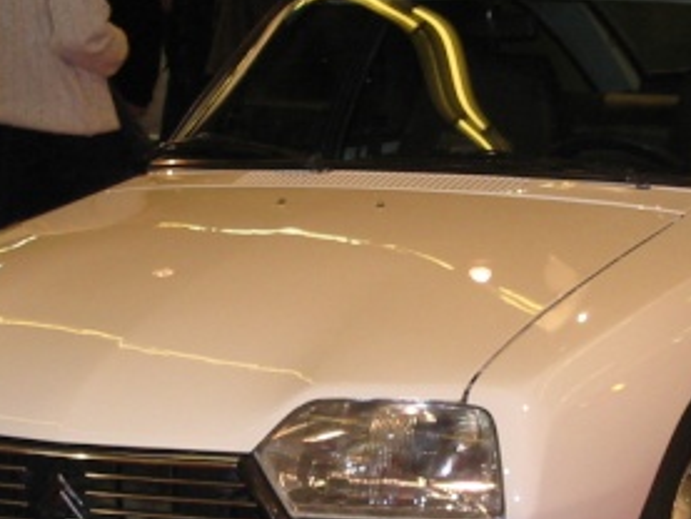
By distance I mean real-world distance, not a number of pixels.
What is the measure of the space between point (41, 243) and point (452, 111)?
3.48 ft

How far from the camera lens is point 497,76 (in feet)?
18.2

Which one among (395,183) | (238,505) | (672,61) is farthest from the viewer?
(672,61)

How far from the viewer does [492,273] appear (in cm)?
451

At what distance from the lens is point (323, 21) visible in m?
5.88

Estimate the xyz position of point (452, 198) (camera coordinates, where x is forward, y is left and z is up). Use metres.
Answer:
(5.10, -0.22, 0.13)

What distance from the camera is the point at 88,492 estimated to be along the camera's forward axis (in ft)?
13.6

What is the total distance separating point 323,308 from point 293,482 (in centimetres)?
45

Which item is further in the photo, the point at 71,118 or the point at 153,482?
the point at 71,118

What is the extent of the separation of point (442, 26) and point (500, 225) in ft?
3.27

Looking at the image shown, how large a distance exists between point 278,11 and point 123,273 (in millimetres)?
1488

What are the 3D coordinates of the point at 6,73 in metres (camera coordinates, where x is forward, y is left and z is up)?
(7.17, 0.99, 0.54)

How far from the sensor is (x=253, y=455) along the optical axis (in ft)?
13.2

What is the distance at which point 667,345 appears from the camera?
4.38 m

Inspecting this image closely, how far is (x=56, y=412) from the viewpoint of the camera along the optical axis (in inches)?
164

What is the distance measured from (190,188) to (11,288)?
0.87 m

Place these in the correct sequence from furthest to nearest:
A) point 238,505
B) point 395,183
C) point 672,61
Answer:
point 672,61 → point 395,183 → point 238,505

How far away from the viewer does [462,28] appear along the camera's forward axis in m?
5.69

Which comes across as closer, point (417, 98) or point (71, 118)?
point (417, 98)

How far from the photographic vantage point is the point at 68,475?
13.6 ft

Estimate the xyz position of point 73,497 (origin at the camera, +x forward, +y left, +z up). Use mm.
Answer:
(4150, 463, -405)

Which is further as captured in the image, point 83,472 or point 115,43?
point 115,43

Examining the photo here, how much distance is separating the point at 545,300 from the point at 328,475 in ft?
1.91
